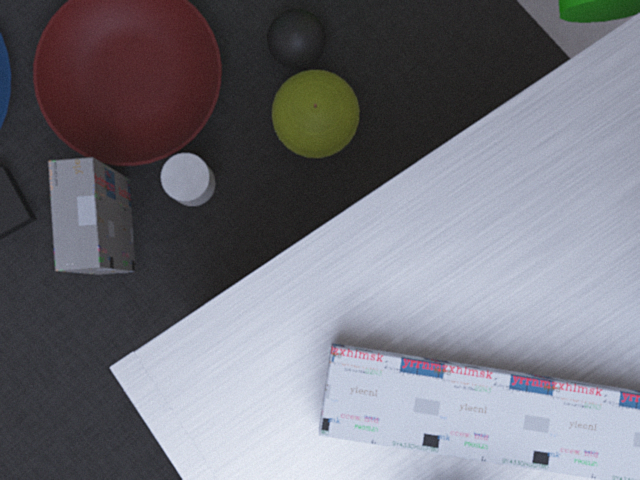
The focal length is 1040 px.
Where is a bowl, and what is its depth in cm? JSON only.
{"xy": [127, 77], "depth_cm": 101.4}
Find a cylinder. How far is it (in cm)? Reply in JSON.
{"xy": [188, 179], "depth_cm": 95.7}
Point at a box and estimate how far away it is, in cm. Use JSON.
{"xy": [91, 217], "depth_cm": 84.7}
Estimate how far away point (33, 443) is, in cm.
100.0
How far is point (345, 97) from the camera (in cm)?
95.0
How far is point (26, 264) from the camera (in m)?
1.009
